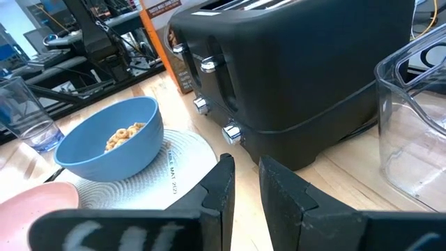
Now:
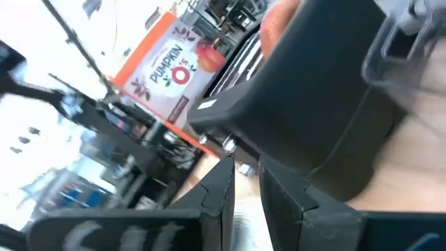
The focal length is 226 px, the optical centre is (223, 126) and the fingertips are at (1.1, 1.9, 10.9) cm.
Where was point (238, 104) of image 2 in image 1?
[248, 24]
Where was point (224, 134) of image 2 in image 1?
[206, 53]
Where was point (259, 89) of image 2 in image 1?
[278, 22]
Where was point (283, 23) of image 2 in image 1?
out of view
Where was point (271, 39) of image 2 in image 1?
out of view
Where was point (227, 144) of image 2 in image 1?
[206, 63]
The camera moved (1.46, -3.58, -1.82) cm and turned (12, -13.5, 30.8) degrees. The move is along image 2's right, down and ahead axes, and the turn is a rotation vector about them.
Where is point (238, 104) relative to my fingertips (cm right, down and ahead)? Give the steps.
Same point in image 1: (248, 24)
Lens distortion: small
Without the rotation = (248, 24) rotated by (-12, 13.5, -30.8) degrees = (255, 61)
Shift in y = 61 - 104 = -43 px
Pixels from centre = 61 - 126 = -65 px
Depth = (focal length · move down - pixels from centre · move ahead) / shift = (226 · (-3.58) - (-65) · (-1.82)) / (-43) = (-809.08 - 118.3) / (-43) = -927.38 / (-43) = 21.6 cm
Right of the camera = (x - centre x) · depth / focal length = (238 - 223) · 21.6 / 226 = 1.4 cm
Down from the camera = (y - centre y) · depth / focal length = (104 - 126) · 21.6 / 226 = -2.1 cm
Offset = (right, down, depth) - fingertips = (1.4, -2.1, 21.6) - (1.1, 1.9, 10.9) = (0.3, -4.0, 10.7) cm
Would the fingertips close on that exact spot? no
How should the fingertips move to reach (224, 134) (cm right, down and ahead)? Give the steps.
Same point in image 1: (206, 53)
Lens distortion: small
Without the rotation = (206, 53) rotated by (-12, 13.5, -30.8) degrees = (235, 105)
Shift in y = 105 - 134 = -29 px
Pixels from centre = 105 - 126 = -21 px
Depth = (focal length · move down - pixels from centre · move ahead) / shift = (226 · (-3.58) - (-21) · (-1.82)) / (-29) = (-809.08 - 38.22) / (-29) = -847.3 / (-29) = 29.2 cm
Right of the camera = (x - centre x) · depth / focal length = (224 - 223) · 29.2 / 226 = 0.1 cm
Down from the camera = (y - centre y) · depth / focal length = (134 - 126) · 29.2 / 226 = 1.0 cm
Offset = (right, down, depth) - fingertips = (0.1, 1.0, 29.2) - (1.1, 1.9, 10.9) = (-1.0, -0.9, 18.3) cm
Would the fingertips close on that exact spot? no
